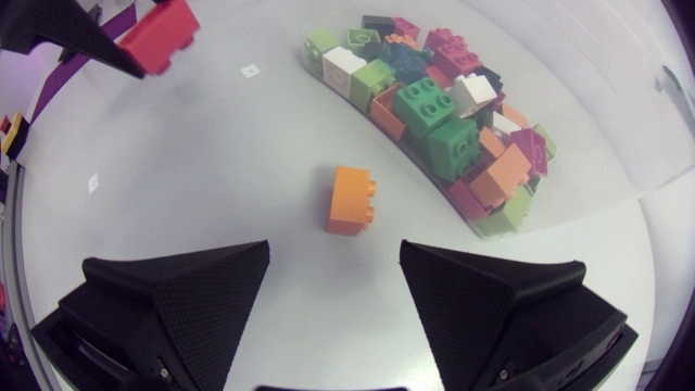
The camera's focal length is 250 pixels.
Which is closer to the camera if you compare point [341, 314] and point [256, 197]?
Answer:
point [341, 314]
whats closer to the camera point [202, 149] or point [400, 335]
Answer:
point [400, 335]
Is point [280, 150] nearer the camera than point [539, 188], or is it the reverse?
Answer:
point [539, 188]
